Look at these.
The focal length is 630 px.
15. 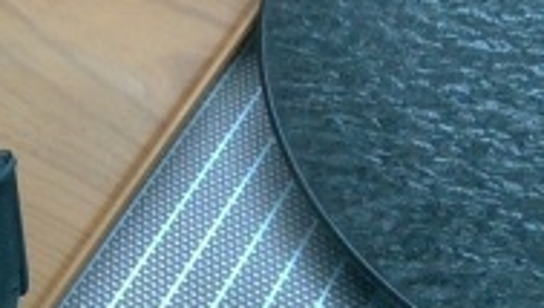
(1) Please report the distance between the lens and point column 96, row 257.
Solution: around 18.9 centimeters
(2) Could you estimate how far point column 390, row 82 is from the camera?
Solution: around 19.2 centimeters
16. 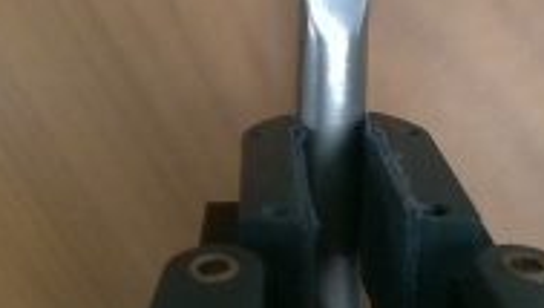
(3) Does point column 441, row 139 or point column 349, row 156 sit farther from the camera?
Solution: point column 441, row 139
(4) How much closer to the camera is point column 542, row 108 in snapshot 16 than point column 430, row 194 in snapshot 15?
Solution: 5.8 centimeters
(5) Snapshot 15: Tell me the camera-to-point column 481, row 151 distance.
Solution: around 18.6 centimeters
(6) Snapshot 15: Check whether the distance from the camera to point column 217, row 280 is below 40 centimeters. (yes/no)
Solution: yes
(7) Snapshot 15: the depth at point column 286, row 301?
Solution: around 18.4 centimeters
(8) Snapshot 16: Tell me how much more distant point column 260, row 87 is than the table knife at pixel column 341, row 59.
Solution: around 2.8 centimeters
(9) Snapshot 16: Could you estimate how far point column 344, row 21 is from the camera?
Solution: around 9.9 centimeters
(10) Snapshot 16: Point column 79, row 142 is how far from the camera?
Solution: around 13.5 centimeters
